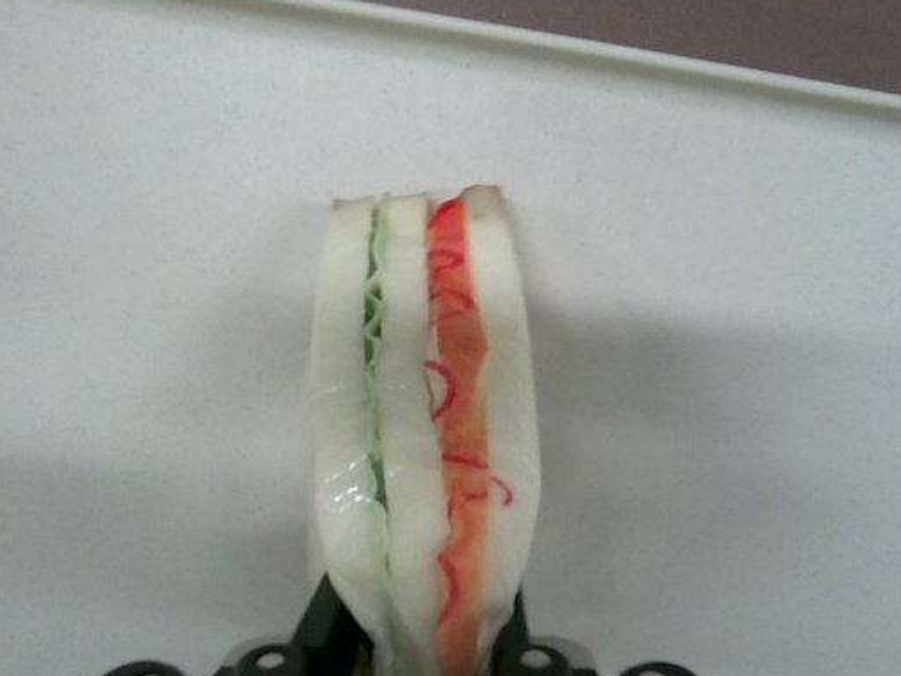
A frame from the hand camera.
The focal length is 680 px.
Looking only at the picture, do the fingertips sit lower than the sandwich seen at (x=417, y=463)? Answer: yes
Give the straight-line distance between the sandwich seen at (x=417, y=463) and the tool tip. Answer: ~48 mm
